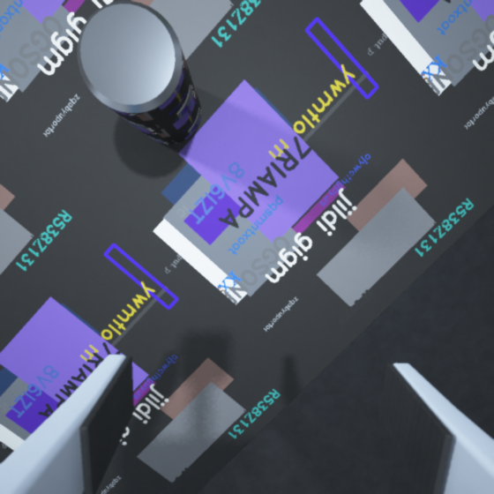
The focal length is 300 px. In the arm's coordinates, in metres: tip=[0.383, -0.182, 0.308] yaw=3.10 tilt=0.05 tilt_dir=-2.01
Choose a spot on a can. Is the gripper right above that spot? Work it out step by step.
Can: pixel (139, 71)
Spot straight below the gripper: (241, 259)
Error right in the image ≈ -0.074 m
Error up in the image ≈ 0.142 m
Image right, in the arm's axes = (cos(yaw), sin(yaw)) = (cos(3.10), sin(3.10)) = (-0.999, 0.042)
Image up, in the arm's axes = (-sin(yaw), cos(yaw)) = (-0.042, -0.999)
Move = error right · image right + error up · image up = -0.074 · (-0.999, 0.042) + 0.142 · (-0.042, -0.999) = (0.068, -0.145) m
Target = tip + move = (0.383, -0.182) + (0.068, -0.145) = (0.451, -0.327) m
Distance to move = √(0.068² + (-0.145)²) = 0.160 m
Lined up (within 0.02 m)? 0.160 ≥ 0.02, so no
